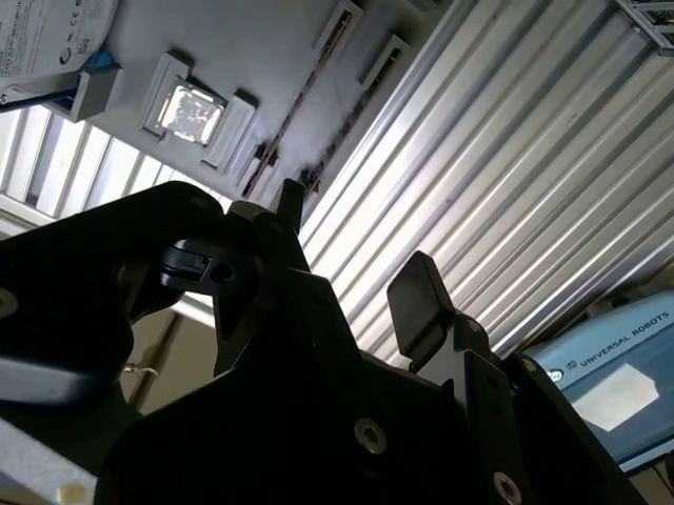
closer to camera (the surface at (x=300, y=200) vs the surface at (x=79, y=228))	The surface at (x=79, y=228)
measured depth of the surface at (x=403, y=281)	150 millimetres
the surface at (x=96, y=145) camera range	302 millimetres
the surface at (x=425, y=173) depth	316 millimetres
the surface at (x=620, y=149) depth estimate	308 millimetres
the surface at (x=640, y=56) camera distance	276 millimetres
